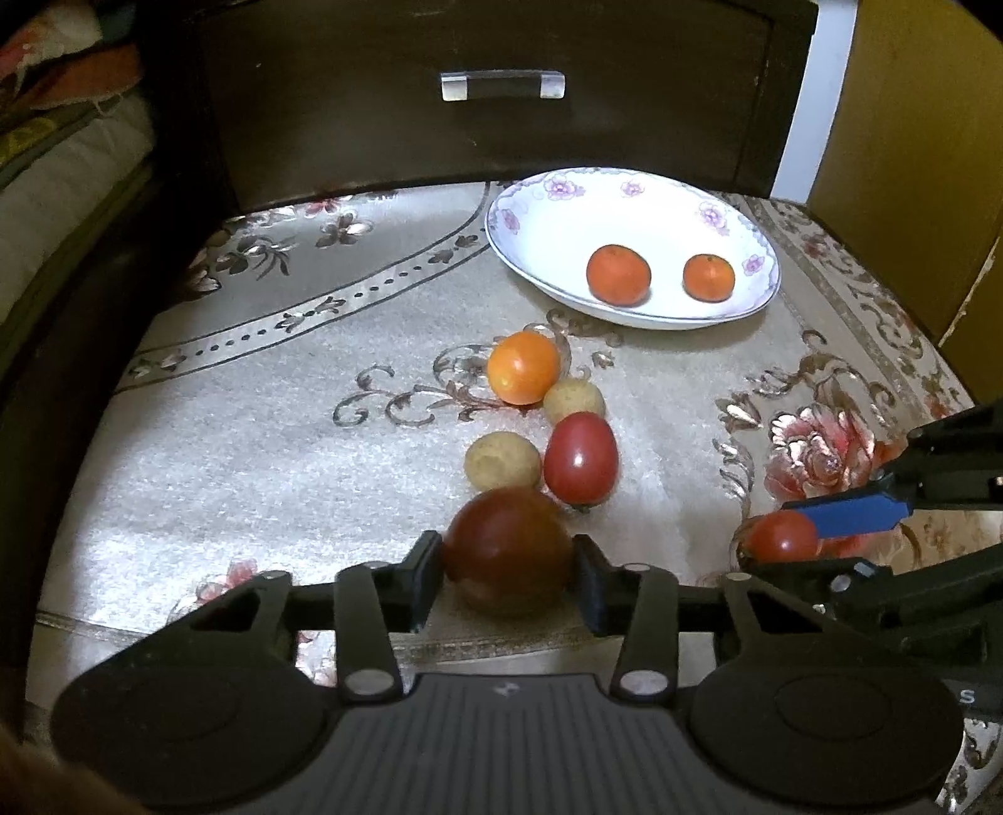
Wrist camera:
Is the orange fruit near column 524, row 363 narrow enough for the jaws at an opening of 13 mm?
a. No
b. Yes
a
Is the red tomato near column 580, row 459 at a smaller or larger distance from the camera than the white floral plate near column 548, row 222? Choose closer or farther.
a. closer
b. farther
a
What should the robot do to move the red tomato near column 580, row 459 to where the orange fruit near column 524, row 363 is? Give the distances along the camera's left/right, up/down and forward/back.
a. left by 19 mm, down by 38 mm, forward by 28 mm
b. left by 19 mm, up by 38 mm, forward by 28 mm
b
Considering only width, is the red tomato near column 580, row 459 too wide to pass between fingers opened to 13 mm?
a. No
b. Yes
b
To reach the white floral plate near column 548, row 222, which vertical direction in the picture must the orange fruit near column 524, row 363 travel?
a. up
b. down
a
